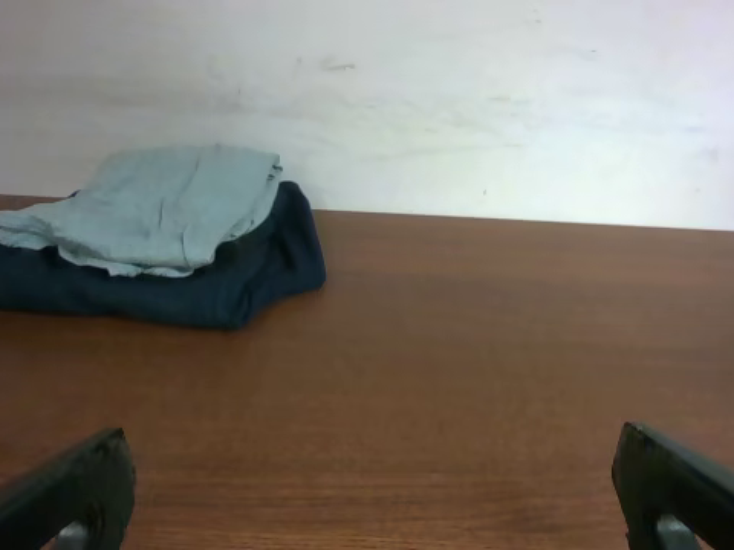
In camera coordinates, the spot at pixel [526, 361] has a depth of 15.2 inches.
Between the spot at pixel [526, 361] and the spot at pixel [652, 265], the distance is 10.1 inches.
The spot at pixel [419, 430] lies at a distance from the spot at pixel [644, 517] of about 9.7 inches.
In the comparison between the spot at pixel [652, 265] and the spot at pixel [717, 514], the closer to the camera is the spot at pixel [717, 514].
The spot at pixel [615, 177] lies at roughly 23.6 inches from the camera.
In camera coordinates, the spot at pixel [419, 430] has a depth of 12.7 inches.
